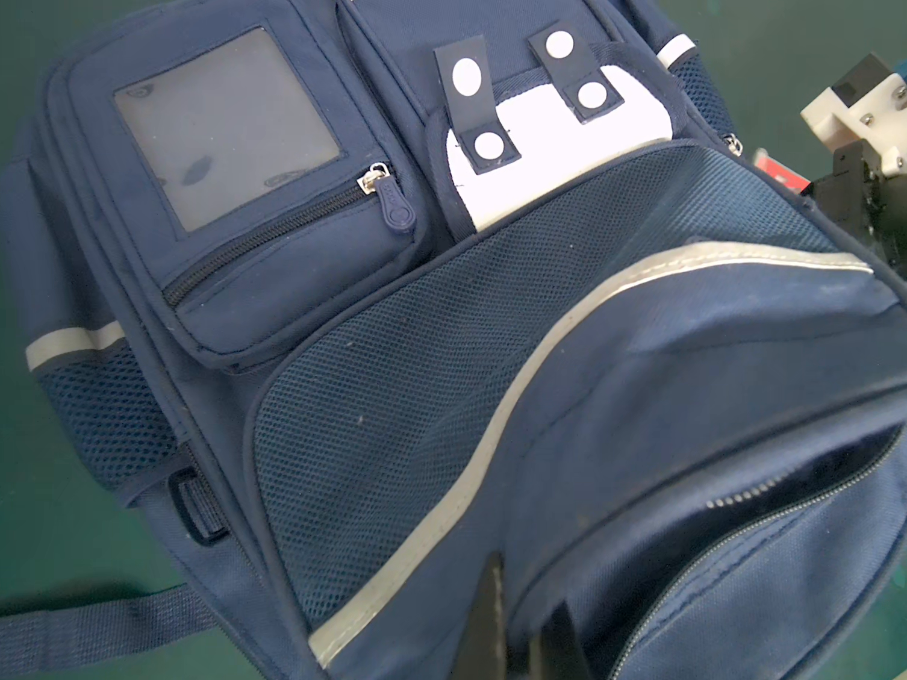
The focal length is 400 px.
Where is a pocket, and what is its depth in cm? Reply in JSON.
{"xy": [261, 204], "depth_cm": 19.7}
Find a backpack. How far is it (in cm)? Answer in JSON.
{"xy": [422, 324], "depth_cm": 17.3}
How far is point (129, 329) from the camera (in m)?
0.182
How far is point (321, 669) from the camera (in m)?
0.119
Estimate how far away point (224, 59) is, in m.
0.216
